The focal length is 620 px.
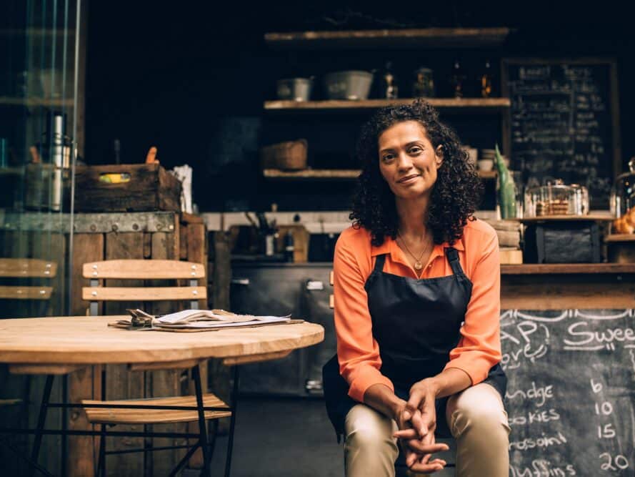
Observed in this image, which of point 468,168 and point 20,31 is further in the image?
point 20,31

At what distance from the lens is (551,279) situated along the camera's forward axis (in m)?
2.50

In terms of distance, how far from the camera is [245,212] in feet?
17.1

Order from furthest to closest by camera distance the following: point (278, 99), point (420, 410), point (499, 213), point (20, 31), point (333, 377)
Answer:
1. point (278, 99)
2. point (499, 213)
3. point (20, 31)
4. point (333, 377)
5. point (420, 410)

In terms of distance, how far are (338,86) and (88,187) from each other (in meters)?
2.61

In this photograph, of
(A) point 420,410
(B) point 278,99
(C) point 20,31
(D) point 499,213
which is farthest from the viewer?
(B) point 278,99

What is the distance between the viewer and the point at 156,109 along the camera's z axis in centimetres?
531

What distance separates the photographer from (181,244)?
2.88 metres

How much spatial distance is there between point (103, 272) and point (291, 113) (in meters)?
3.11

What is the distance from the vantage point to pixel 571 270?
243cm

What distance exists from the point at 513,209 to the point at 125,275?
5.58ft

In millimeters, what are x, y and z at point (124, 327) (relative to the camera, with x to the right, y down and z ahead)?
(-481, 223, 1542)

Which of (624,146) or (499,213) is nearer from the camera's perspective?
(499,213)

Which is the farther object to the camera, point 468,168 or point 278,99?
point 278,99

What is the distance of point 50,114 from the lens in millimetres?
2660

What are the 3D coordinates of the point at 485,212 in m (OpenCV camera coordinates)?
(1.37, -0.21, 5.11)

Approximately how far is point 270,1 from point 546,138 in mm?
2572

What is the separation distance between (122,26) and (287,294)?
2.88m

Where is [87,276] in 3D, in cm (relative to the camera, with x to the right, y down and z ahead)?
(-83, 14, 224)

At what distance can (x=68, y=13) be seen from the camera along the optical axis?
297 cm

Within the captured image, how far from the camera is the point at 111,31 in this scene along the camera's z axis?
536 cm

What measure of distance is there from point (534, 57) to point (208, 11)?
2.77m

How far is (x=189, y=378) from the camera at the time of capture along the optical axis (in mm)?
2800
